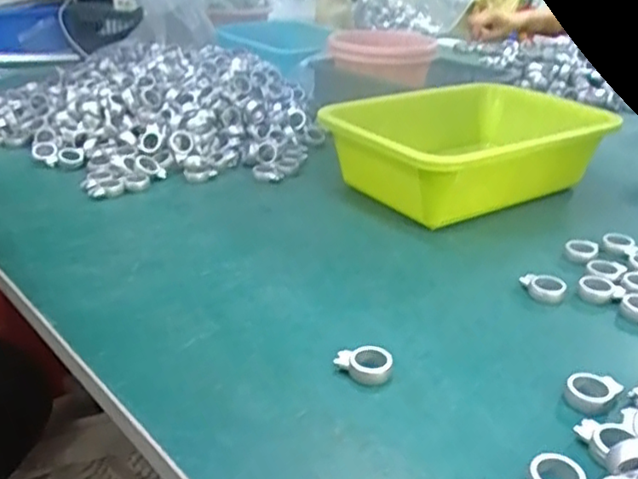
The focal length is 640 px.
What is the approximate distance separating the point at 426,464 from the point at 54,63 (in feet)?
3.16

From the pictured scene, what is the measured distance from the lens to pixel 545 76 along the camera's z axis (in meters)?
0.93

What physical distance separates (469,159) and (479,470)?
0.27 m

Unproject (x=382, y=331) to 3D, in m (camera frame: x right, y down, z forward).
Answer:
(0.043, 0.061, 0.421)

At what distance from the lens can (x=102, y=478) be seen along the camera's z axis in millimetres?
817

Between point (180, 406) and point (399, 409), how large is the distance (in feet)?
0.40

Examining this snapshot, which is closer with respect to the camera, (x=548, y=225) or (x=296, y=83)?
(x=548, y=225)

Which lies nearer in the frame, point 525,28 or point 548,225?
point 548,225

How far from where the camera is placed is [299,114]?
0.80 meters

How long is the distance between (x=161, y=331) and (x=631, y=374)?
0.30m

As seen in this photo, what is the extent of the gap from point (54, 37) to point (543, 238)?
116.9 centimetres

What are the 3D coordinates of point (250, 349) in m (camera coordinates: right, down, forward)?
(-0.043, 0.069, 0.402)

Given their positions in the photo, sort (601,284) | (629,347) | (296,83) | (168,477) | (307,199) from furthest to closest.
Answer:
(296,83)
(307,199)
(601,284)
(629,347)
(168,477)

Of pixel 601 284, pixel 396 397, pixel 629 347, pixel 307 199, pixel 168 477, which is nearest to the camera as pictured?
pixel 168 477

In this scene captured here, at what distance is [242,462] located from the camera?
1.043 ft

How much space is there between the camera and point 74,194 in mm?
620

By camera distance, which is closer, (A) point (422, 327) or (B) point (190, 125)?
(A) point (422, 327)

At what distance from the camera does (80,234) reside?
541 millimetres

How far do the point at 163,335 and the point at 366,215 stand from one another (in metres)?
0.25

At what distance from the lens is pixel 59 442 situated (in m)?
0.79

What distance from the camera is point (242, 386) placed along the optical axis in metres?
0.37

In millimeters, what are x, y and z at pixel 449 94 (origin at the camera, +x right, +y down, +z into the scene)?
(146, -163, 713)

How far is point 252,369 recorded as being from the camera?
383 mm
